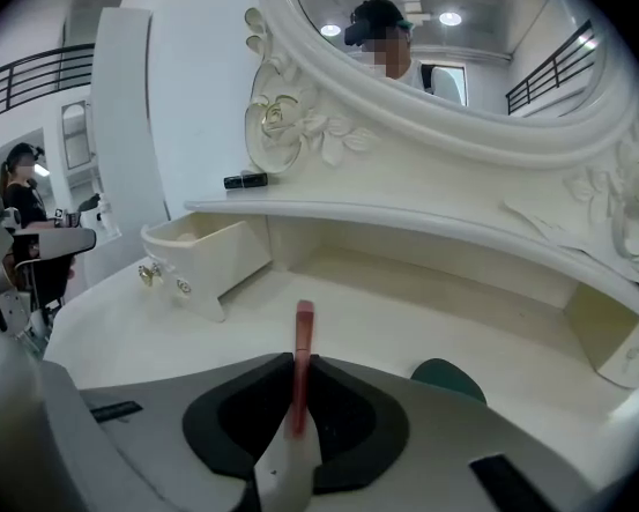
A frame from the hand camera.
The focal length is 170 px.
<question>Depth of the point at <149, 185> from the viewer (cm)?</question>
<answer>About 54.7 cm</answer>
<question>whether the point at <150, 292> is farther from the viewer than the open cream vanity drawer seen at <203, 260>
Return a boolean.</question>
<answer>True</answer>
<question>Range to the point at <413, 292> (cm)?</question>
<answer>About 16.7 cm</answer>
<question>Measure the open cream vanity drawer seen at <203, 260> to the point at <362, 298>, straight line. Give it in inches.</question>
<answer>About 5.6 in</answer>
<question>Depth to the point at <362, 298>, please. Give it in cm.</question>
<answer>About 16.1 cm</answer>
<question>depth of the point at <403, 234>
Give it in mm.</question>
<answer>About 207 mm</answer>
